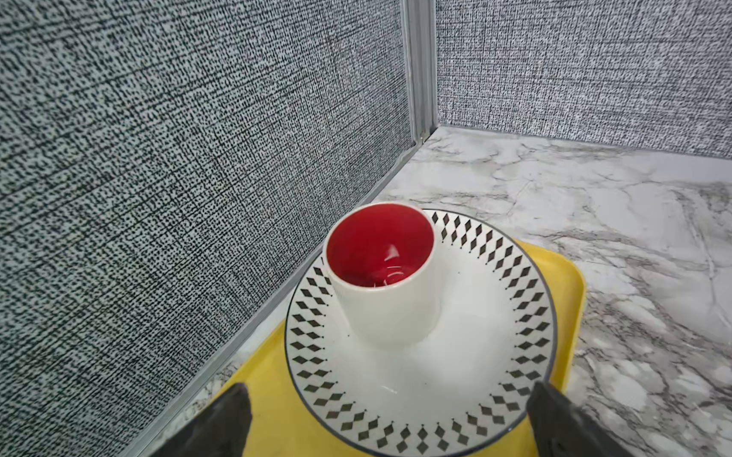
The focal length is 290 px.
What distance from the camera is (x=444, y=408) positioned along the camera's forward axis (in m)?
0.19

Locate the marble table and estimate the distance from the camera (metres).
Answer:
(632, 238), 0.264 metres

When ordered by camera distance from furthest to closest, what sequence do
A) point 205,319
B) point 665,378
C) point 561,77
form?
point 561,77
point 205,319
point 665,378

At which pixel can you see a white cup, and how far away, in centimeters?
(388, 300), 17.6 centimeters

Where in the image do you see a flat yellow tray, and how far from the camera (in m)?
(285, 442), 0.202 m

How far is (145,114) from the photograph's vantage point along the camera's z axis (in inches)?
9.04

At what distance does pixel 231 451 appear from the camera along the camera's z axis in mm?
87

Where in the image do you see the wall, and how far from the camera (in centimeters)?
(143,150), 23.3 centimeters

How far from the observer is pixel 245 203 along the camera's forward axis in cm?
31.1

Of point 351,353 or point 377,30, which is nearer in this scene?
point 351,353

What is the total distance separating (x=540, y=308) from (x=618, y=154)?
29.3 cm

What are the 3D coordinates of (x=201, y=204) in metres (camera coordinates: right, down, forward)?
(-0.150, -0.021, 0.275)

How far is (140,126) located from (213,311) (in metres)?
0.17

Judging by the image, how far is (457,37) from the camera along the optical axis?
454 mm

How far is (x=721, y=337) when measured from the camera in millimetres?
190

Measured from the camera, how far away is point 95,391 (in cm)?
24.3

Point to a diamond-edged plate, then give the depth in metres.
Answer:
(476,372), 0.200 metres

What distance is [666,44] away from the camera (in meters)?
0.33

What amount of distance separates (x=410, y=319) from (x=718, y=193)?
14.43 inches

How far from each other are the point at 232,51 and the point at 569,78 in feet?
1.43

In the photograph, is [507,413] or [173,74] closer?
[507,413]

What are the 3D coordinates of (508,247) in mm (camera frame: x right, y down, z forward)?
(123, 15, 238)
